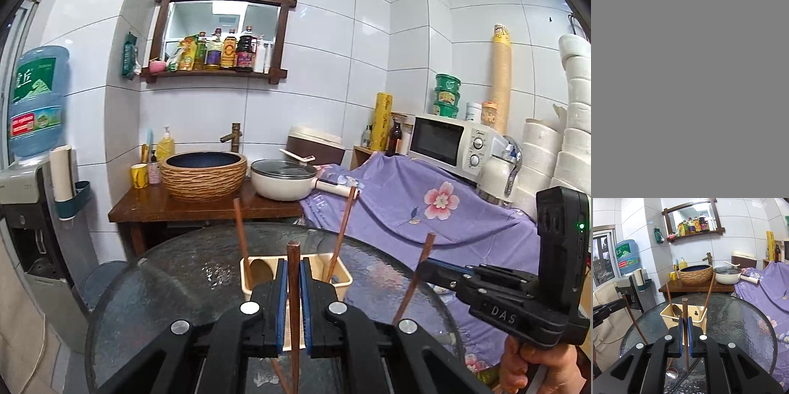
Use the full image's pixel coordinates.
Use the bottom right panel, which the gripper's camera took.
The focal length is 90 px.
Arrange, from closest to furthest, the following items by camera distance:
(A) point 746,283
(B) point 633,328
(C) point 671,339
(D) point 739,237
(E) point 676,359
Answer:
(C) point 671,339 < (E) point 676,359 < (B) point 633,328 < (A) point 746,283 < (D) point 739,237

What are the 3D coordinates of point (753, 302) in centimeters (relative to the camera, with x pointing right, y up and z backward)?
(50.3, -5.0, -62.2)

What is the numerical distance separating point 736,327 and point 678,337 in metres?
0.387

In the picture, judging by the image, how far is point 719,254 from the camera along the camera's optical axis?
106.7 cm

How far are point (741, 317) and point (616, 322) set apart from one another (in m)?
1.327

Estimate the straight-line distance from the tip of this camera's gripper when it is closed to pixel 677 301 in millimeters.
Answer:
571

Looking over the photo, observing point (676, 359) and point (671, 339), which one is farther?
point (676, 359)

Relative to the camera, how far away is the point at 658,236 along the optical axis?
2.875 feet

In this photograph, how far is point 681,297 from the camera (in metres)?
0.744

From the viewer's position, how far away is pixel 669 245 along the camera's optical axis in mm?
1184

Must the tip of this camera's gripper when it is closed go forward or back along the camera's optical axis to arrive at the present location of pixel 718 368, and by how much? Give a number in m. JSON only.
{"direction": "back", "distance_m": 0.086}

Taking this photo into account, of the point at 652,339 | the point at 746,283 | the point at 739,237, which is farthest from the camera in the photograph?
the point at 739,237

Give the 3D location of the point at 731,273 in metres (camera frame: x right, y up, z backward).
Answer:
(0.345, 0.186, -0.718)

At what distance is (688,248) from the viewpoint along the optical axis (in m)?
1.144

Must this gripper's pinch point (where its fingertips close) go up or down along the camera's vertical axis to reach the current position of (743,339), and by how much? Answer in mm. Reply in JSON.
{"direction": "down", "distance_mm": 141}

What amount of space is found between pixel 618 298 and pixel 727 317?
122.9 centimetres

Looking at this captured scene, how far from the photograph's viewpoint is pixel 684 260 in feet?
3.982

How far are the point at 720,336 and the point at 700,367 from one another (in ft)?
0.528

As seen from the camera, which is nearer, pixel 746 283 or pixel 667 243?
pixel 746 283

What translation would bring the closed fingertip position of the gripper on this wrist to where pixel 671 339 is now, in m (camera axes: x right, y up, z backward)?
(-0.009, -0.003, 0.054)

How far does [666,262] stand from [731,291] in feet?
2.904

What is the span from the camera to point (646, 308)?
1.040 meters

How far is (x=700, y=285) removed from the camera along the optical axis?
2.958 ft

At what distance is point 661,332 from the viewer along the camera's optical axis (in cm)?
42.0

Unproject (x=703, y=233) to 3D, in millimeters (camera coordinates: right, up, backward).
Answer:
(169, 752, -930)

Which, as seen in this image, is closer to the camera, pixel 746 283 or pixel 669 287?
pixel 746 283

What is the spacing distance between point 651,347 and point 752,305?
58.8cm
